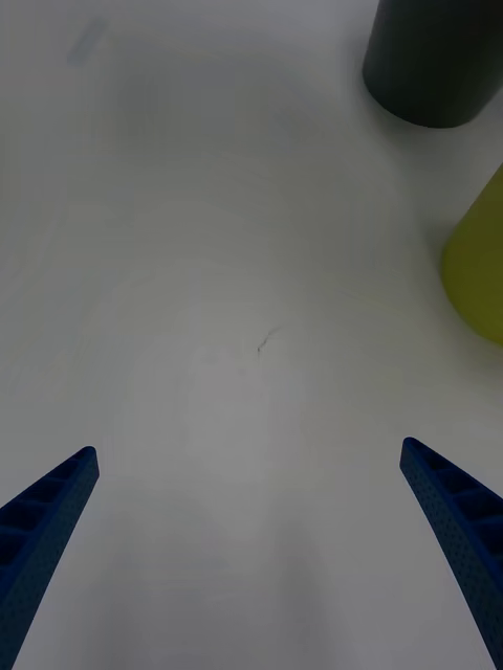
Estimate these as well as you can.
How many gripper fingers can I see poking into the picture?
Two fingers
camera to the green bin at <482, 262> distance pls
34.7 centimeters
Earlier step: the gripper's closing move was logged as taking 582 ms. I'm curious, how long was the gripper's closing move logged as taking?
It was logged as taking 582 ms.
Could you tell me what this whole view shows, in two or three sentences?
A pale, mostly bare surface with a few faint marks fills the view. Two rounded objects, one dark and one yellowish-green, are partly visible toward the upper right. The blue tips of a gripper reach in from the lower corners.
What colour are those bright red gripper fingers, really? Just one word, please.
Blue
